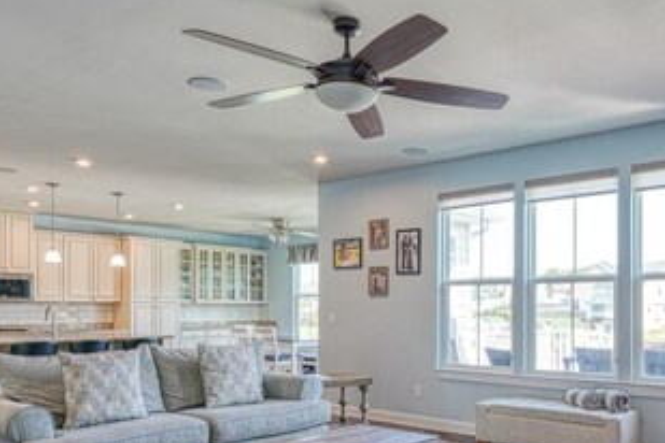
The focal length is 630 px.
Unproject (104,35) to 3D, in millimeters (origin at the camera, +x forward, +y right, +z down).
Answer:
(3713, -1167, -946)

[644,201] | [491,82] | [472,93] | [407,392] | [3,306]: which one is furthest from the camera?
[3,306]

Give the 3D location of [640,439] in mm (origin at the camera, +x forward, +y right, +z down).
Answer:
(4467, 2419, 1709)

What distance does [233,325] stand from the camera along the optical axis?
11.3 metres

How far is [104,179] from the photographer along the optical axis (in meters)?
7.55

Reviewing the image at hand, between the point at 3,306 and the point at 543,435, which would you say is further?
the point at 3,306

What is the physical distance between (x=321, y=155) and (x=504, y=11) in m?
3.19

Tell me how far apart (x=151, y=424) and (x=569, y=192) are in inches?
148

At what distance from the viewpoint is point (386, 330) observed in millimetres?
6558

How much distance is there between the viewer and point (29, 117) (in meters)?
5.26

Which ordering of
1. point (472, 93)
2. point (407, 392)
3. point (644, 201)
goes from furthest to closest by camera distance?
point (407, 392) > point (644, 201) > point (472, 93)

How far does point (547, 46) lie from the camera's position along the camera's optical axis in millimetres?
3507

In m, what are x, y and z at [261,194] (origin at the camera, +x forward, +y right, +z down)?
(8.24, -0.84, -0.29)

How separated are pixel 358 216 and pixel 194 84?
298cm

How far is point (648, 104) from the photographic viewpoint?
433 cm

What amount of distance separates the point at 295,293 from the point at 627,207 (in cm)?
776

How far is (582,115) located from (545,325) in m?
1.86

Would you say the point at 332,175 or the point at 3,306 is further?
the point at 3,306

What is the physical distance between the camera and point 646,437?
176 inches

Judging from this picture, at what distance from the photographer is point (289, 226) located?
1076 cm

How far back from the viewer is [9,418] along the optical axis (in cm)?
370

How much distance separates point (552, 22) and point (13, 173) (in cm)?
603

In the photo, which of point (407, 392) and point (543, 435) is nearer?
point (543, 435)
